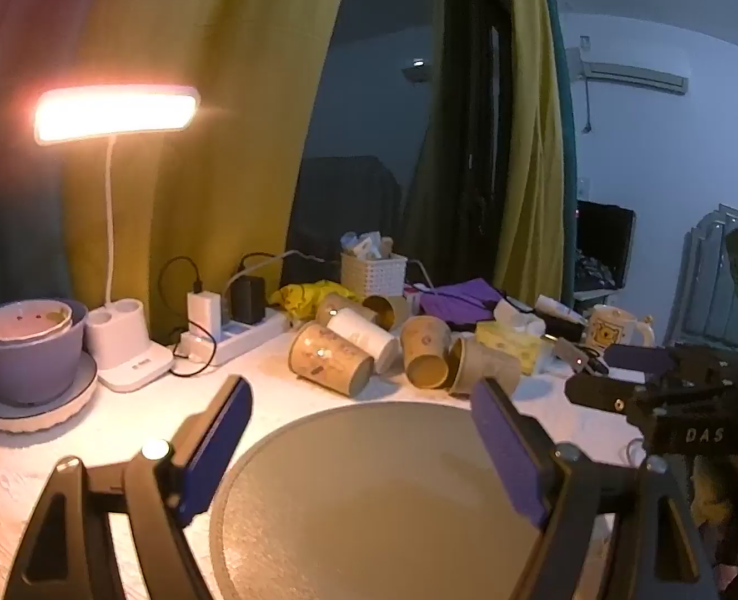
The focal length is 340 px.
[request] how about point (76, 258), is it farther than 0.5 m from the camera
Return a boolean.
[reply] False
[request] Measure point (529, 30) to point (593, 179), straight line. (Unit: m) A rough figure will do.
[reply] Just about 1.13 m.
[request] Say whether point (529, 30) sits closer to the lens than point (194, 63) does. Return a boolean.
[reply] False
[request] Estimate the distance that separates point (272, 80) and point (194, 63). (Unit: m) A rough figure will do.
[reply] I get 0.12 m.
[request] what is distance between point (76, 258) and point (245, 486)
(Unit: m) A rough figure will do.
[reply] About 0.33 m.
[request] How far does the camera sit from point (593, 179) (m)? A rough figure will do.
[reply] Approximately 1.70 m.
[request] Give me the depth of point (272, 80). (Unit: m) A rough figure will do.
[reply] It's about 0.40 m away.
